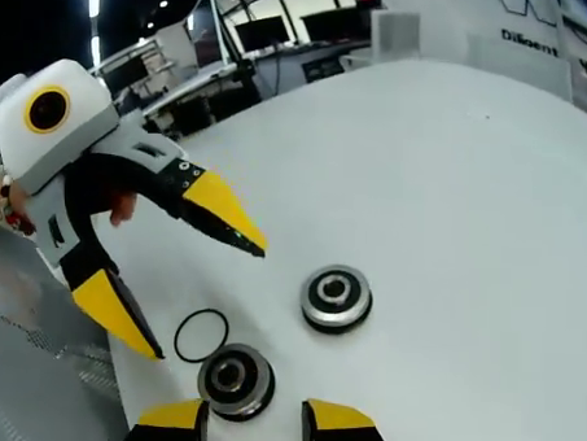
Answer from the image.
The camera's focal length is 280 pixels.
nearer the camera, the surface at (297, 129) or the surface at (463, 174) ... surface at (463, 174)
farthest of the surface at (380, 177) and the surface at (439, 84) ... surface at (439, 84)
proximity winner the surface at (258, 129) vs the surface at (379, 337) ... surface at (379, 337)
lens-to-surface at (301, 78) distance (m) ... 1.954
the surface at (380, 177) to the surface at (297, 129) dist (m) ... 0.202
